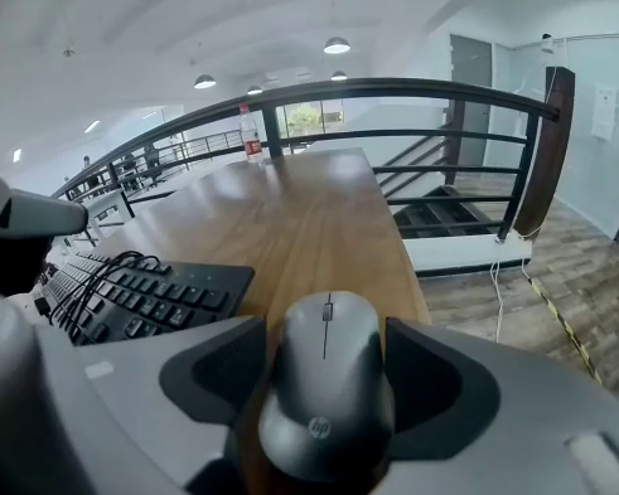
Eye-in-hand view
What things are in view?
Mouse, keyboard, cable, bottle, wooden table, railing, stairs, lamps
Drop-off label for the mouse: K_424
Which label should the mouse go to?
The mouse should go to K_424.
Which has the lower depth value, pixel (444, 107) or the mouse at (325, 397)?
The mouse at (325, 397).
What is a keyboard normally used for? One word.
Typing
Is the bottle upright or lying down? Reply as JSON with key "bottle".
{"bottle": "upright"}
Which sits closer to the camera, pixel (448, 268) or pixel (353, 261), in this frame?
Pixel (353, 261).
What's the camera depth reading for pixel (206, 111)? Round it.
73 centimeters.
